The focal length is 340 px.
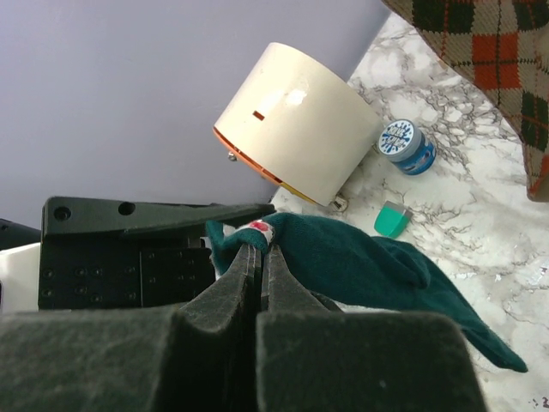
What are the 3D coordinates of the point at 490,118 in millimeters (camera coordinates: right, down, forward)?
(311, -131, 485)

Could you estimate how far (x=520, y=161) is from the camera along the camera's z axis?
0.436m

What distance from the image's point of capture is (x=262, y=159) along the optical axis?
0.484 m

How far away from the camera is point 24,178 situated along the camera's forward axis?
59.3 cm

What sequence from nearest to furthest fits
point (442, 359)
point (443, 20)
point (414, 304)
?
point (442, 359) → point (443, 20) → point (414, 304)

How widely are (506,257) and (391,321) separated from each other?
1.527ft

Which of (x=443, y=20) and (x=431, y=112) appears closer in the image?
(x=443, y=20)

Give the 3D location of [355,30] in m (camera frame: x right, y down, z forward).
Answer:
(0.182, -0.413, 0.775)

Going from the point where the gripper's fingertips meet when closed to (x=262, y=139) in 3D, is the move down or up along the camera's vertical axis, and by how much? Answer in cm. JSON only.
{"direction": "up", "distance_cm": 11.8}

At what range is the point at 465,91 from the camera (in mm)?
531

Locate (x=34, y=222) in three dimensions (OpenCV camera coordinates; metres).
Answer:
(-0.462, 0.027, 0.633)

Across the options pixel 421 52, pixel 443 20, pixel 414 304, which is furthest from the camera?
pixel 421 52

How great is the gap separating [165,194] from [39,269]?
564 mm

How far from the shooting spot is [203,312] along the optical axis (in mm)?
75

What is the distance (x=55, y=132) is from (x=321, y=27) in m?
0.574

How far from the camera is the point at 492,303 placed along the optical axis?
0.401 m

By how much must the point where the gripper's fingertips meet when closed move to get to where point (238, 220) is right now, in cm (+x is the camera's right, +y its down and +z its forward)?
(-1.4, -1.3, 2.8)

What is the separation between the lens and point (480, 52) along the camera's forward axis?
189mm

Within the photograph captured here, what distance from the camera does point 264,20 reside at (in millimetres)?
673

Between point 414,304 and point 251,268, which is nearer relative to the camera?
point 251,268

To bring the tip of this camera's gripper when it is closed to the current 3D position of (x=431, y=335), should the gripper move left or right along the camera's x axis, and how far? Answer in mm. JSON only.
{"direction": "right", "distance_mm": 20}

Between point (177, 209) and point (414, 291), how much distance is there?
0.148 metres

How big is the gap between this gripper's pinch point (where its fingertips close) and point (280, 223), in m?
0.017

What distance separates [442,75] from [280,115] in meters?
0.313

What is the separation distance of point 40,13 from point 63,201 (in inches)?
20.25

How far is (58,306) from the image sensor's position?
0.176m

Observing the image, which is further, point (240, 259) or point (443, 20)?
point (443, 20)
